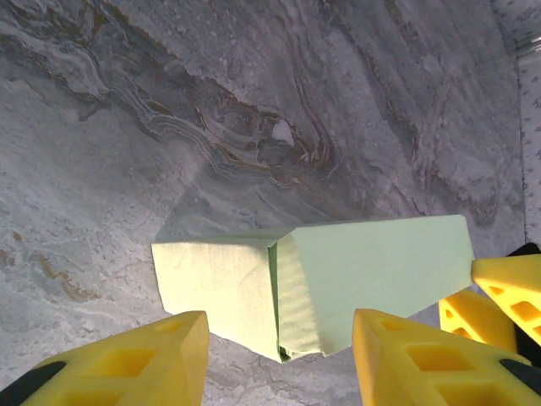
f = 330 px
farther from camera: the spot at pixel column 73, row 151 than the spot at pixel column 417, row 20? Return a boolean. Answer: false
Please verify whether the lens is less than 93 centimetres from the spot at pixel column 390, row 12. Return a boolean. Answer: true
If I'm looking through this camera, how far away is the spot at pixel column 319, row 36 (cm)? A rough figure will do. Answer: 29 centimetres
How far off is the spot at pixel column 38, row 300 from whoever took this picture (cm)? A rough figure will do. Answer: 15 centimetres
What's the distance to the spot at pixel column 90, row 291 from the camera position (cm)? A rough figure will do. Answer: 16 centimetres
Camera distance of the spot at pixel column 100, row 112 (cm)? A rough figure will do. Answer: 17 centimetres
